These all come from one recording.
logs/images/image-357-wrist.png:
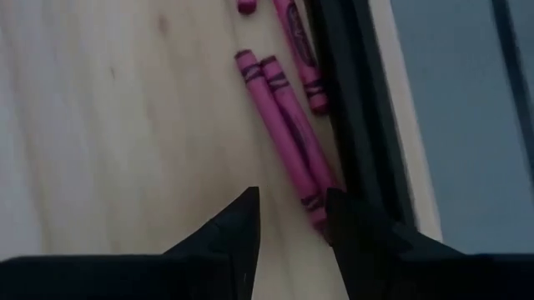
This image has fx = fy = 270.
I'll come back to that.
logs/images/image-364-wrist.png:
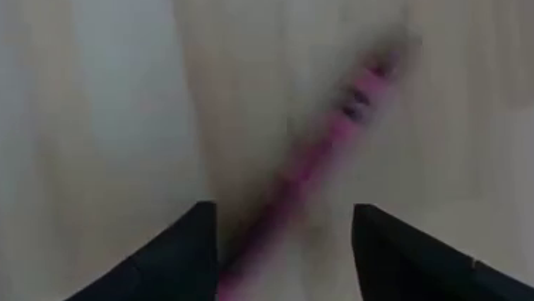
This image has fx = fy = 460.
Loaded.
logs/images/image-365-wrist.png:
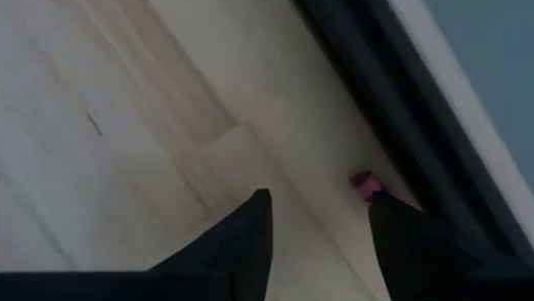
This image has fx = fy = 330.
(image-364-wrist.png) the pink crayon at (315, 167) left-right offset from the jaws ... 0.006 m to the right
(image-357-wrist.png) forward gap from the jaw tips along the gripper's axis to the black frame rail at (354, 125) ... 0.014 m
